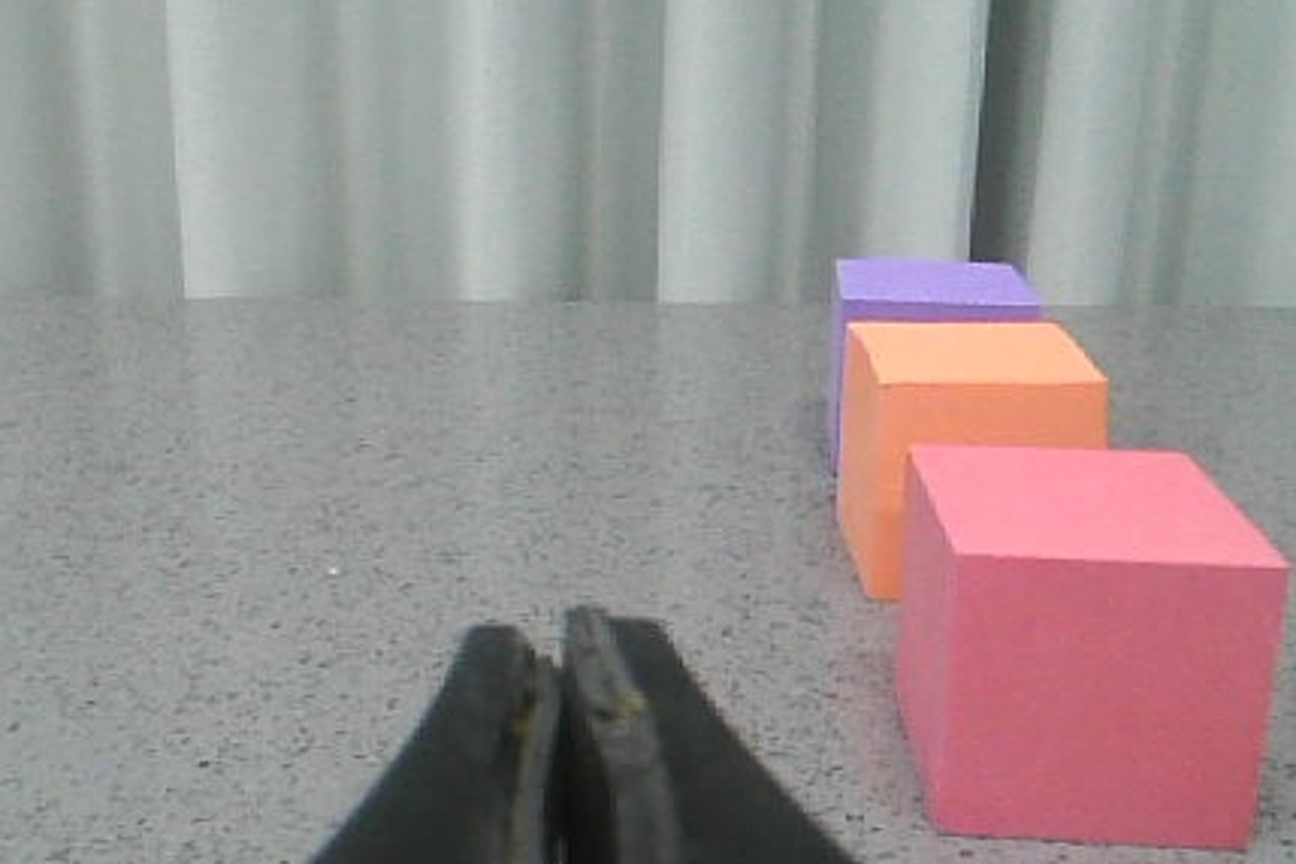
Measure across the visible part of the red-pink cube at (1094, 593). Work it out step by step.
True span ≈ 8.2 cm
Edges: (1084, 841), (1100, 452)
Span in the image = √((1100 − 1084)² + (841 − 452)²) = 389 px
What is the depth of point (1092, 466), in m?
0.32
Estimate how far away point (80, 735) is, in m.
0.33
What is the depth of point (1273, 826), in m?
0.30
